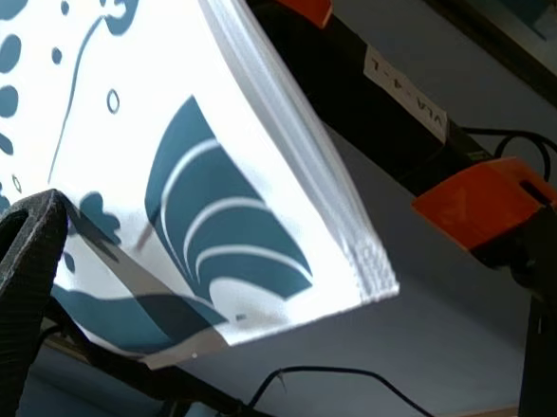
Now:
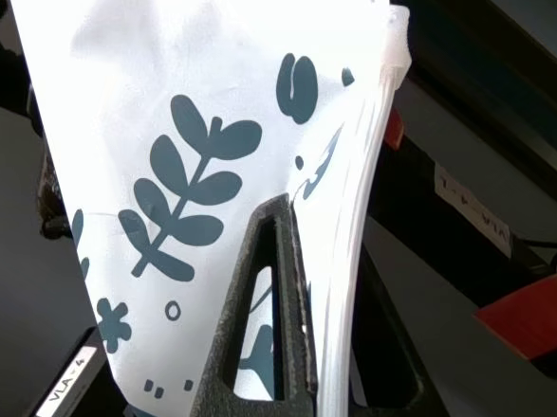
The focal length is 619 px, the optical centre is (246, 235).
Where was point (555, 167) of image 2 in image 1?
[524, 46]
